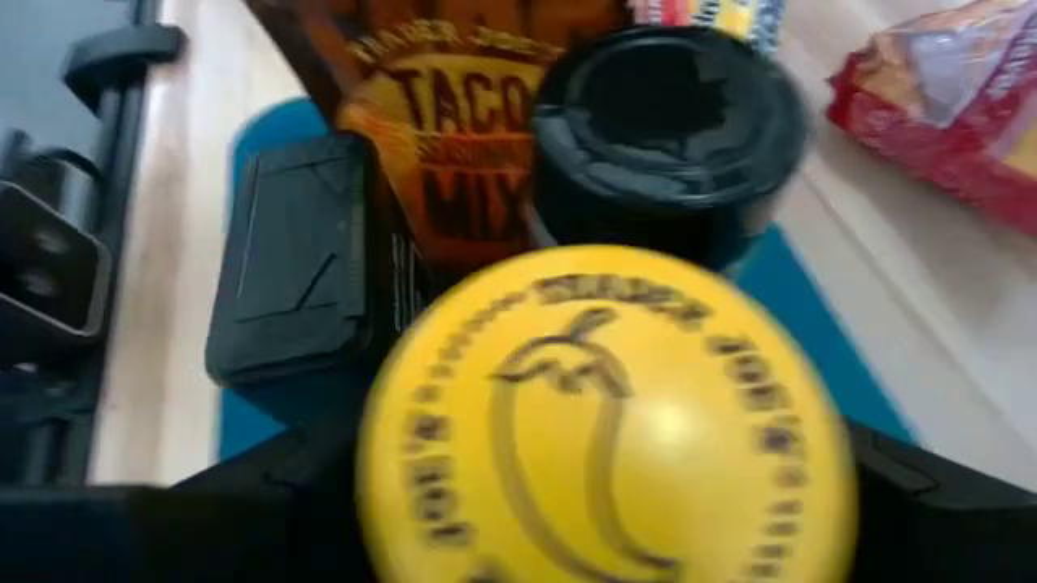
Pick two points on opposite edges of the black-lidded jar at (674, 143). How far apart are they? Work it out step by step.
Real size ~ 4.0 cm
Opposite edges: (532, 123), (798, 161)
Apparent size = sqrt((798 - 532)**2 + (161 - 123)**2) = 269 px
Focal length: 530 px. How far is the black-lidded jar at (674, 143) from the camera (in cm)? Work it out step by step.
Depth = focal length * real size / apparent size = 530 * 4.0 / 269 = 7.9 cm
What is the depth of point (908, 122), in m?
0.189
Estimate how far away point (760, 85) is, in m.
0.082
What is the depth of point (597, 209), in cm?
7.7
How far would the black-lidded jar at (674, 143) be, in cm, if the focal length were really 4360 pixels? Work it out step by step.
Depth = focal length * real size / apparent size = 4360 * 4.0 / 269 = 64.8 cm
